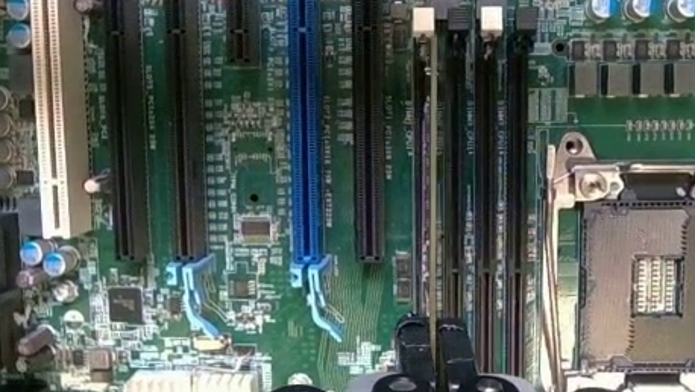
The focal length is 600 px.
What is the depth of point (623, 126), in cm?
19.6
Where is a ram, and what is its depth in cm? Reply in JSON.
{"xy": [429, 184], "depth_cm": 19.7}
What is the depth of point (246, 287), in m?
0.206
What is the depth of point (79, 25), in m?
0.198
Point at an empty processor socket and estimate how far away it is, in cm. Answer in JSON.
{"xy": [655, 275], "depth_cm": 19.9}
